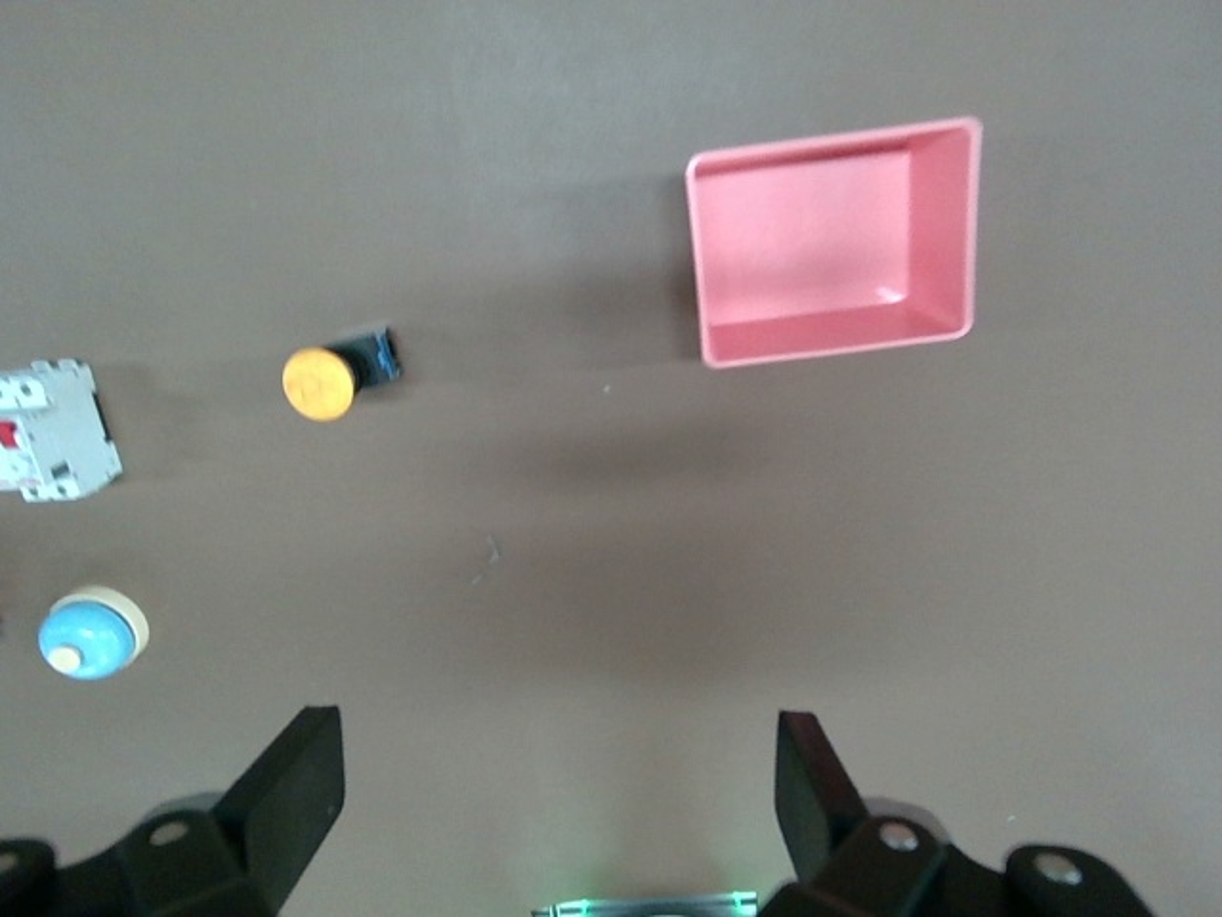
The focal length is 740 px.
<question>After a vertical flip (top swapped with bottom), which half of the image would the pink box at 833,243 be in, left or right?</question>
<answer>right</answer>
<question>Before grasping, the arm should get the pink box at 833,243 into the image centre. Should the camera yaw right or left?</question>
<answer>right</answer>
